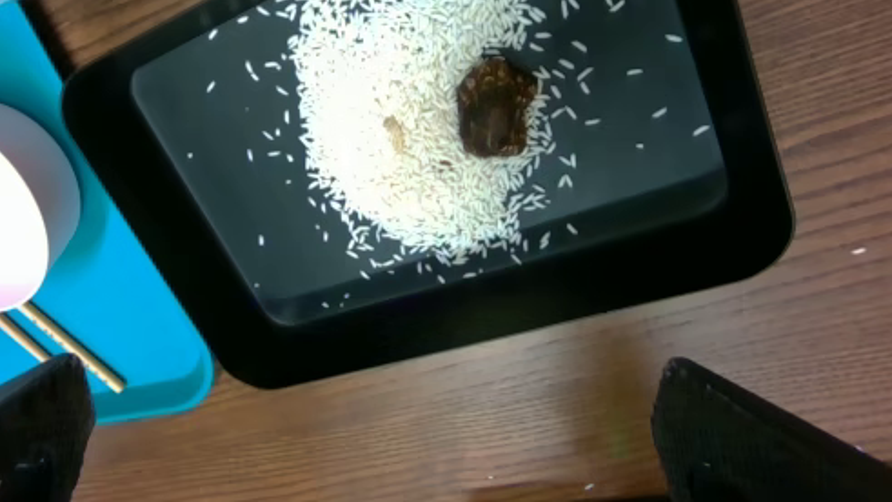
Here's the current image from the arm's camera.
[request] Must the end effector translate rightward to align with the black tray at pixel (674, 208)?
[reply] Yes
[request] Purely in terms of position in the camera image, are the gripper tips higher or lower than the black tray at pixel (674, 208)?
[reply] Lower
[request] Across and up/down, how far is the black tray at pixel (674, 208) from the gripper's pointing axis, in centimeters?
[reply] Right: 14 centimeters / down: 5 centimeters
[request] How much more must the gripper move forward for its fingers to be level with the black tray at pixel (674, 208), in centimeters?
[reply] 16 centimeters
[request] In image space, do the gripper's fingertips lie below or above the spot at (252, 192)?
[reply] Below
